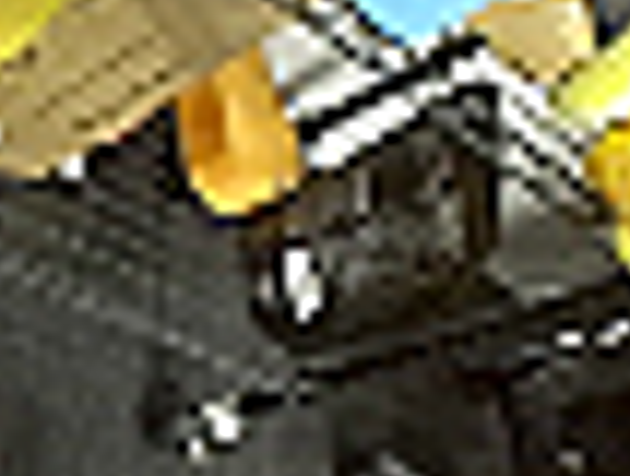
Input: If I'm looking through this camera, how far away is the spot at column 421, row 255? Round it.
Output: Around 100 cm
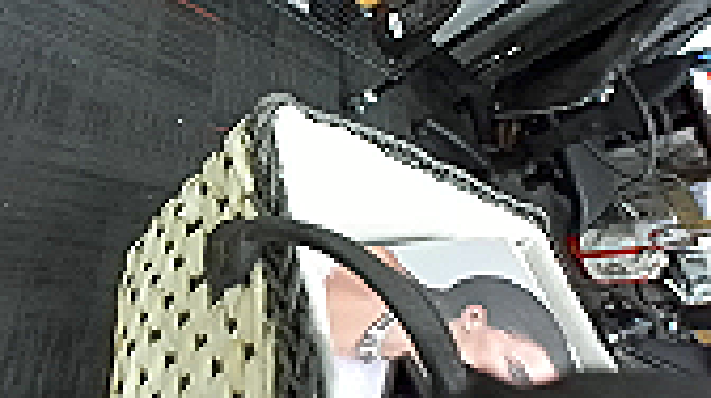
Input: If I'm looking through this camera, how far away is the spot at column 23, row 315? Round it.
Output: Around 55 cm
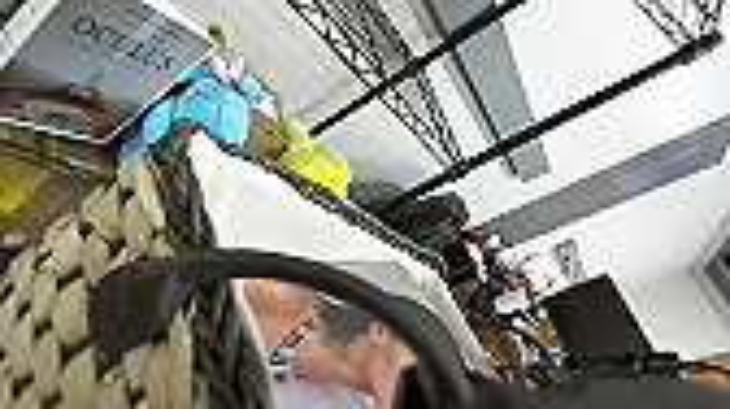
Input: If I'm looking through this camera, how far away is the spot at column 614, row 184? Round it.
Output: Around 197 cm
